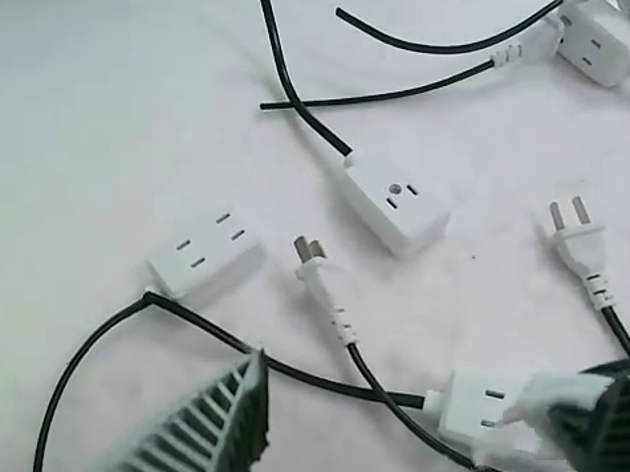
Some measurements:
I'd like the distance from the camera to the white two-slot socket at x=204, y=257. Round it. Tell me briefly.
The camera sees the white two-slot socket at x=204, y=257 at a depth of 11 inches.
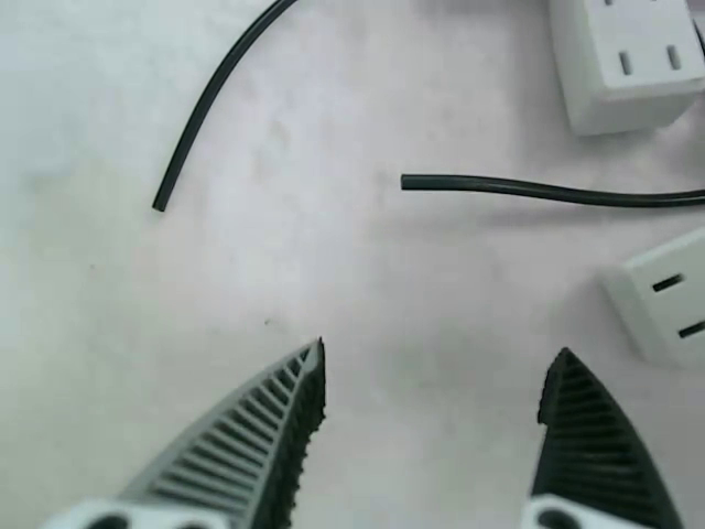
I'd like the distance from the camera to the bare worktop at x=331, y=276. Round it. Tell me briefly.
The camera sees the bare worktop at x=331, y=276 at a depth of 6 inches.
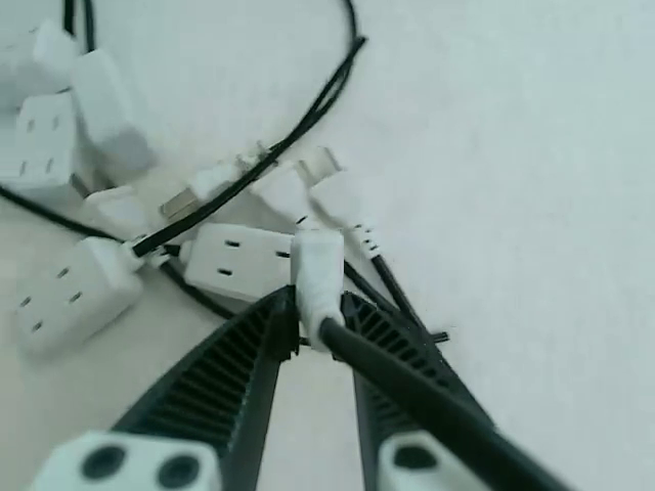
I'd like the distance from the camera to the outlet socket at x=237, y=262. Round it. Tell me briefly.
The camera sees the outlet socket at x=237, y=262 at a depth of 7 inches.
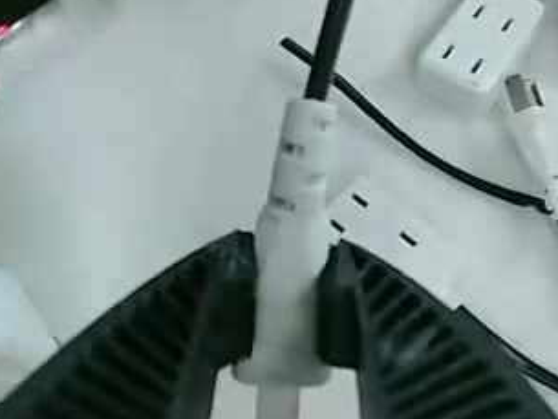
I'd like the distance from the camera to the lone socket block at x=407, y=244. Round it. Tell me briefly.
The camera sees the lone socket block at x=407, y=244 at a depth of 11 inches.
